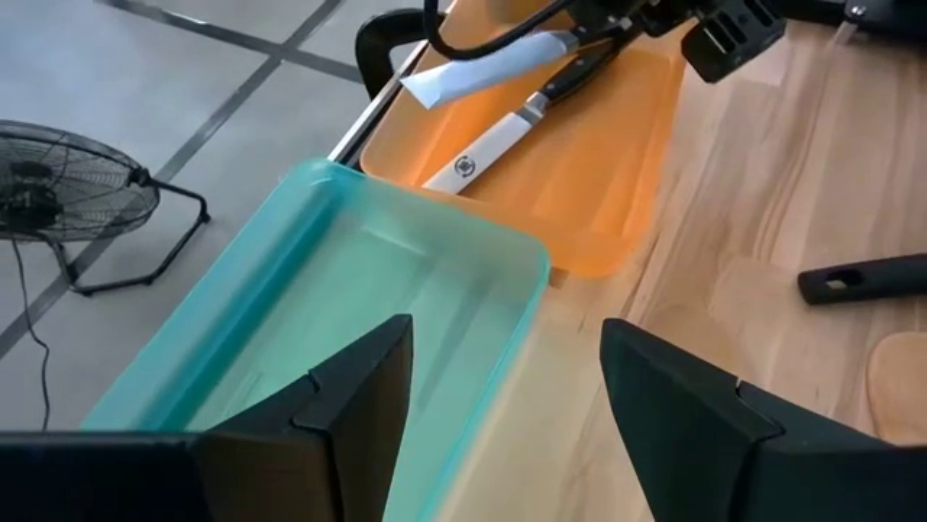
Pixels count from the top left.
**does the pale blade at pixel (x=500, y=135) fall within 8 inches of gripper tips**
No.

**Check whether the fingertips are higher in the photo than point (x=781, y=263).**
No.

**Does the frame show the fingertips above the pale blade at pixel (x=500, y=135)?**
No.

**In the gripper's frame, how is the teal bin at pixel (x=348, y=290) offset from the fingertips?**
Left by 3.8 inches, down by 3.1 inches, forward by 8.6 inches.

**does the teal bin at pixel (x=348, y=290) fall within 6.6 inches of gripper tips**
No.

